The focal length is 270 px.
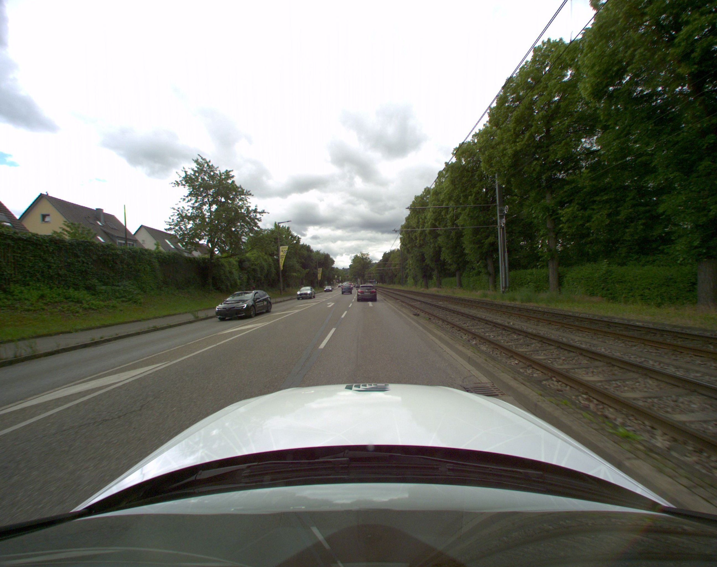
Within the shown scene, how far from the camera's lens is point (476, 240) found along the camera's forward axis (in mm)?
24766

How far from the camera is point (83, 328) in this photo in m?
10.7

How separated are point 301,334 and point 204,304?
15453 millimetres

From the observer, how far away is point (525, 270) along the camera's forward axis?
21655mm

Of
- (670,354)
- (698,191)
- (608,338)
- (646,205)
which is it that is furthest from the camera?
(646,205)

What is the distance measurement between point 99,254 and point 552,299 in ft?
84.7

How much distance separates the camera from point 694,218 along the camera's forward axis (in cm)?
924

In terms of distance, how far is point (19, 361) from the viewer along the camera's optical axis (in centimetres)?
664

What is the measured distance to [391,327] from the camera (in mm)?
9455

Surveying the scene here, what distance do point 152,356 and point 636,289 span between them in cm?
1868

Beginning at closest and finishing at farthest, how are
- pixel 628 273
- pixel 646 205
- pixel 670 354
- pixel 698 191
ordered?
1. pixel 670 354
2. pixel 698 191
3. pixel 628 273
4. pixel 646 205

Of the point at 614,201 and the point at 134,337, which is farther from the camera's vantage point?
the point at 614,201

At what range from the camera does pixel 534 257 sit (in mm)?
22259

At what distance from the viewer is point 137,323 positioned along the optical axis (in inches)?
489

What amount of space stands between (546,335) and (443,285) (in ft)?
110

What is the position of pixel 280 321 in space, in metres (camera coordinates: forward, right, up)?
(11.33, -3.53, -1.66)

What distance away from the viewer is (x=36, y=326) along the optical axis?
10.0m

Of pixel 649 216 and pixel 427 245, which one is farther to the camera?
pixel 427 245

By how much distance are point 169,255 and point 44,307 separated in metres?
10.2

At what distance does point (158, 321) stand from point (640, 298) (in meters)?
22.8

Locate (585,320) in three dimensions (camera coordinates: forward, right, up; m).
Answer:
(10.19, 8.41, -1.44)

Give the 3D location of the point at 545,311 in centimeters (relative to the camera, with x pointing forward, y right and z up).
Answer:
(1247, 844, -136)

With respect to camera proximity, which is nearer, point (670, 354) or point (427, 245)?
point (670, 354)
